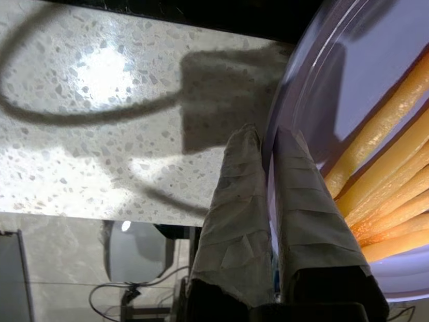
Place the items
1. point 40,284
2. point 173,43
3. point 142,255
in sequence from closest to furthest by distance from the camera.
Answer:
point 173,43 → point 142,255 → point 40,284

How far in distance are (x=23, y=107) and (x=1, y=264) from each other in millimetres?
1181

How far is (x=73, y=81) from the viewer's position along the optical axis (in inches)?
5.60

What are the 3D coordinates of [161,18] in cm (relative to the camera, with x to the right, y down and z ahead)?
(-2.0, -5.4, 12.8)

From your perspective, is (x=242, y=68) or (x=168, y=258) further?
(x=168, y=258)

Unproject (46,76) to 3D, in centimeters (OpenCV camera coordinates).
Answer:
(-6.9, -3.5, 14.1)

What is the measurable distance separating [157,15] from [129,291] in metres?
1.282

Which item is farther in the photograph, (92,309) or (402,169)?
(92,309)

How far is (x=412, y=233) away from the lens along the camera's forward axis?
175 mm

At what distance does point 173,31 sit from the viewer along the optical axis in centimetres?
13.6

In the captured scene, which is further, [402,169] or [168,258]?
[168,258]

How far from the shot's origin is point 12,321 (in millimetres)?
1200

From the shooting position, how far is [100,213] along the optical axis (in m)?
0.173

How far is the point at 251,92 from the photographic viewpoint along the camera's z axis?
14.8 centimetres

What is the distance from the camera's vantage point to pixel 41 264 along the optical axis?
4.002 feet

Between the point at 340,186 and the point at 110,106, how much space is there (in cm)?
11.2

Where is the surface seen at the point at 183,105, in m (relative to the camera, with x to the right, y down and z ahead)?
(-0.014, -0.024, 0.150)

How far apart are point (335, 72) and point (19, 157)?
0.473 ft

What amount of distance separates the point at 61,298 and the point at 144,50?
1393 millimetres

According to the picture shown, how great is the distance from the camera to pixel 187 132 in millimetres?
156

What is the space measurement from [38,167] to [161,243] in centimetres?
77.4

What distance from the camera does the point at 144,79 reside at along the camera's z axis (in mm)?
144

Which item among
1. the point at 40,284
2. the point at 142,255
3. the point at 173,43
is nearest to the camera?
the point at 173,43
